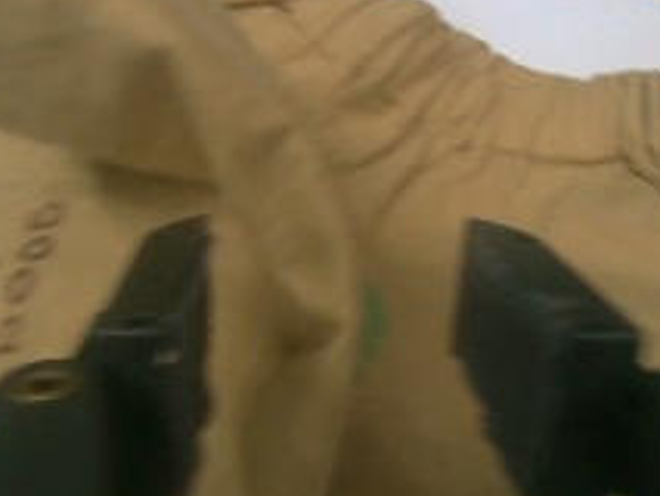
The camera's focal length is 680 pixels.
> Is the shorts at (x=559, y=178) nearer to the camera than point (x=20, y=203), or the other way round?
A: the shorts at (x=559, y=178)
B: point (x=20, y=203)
B
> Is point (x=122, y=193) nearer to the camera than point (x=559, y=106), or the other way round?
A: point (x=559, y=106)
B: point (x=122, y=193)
B
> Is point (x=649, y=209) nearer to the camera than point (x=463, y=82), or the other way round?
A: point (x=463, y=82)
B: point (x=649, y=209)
B
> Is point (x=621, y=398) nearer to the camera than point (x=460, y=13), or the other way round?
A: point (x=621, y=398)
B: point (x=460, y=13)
A
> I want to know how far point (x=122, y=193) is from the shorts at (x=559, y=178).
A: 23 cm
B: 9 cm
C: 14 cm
C
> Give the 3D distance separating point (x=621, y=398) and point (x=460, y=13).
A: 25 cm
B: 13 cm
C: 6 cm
A
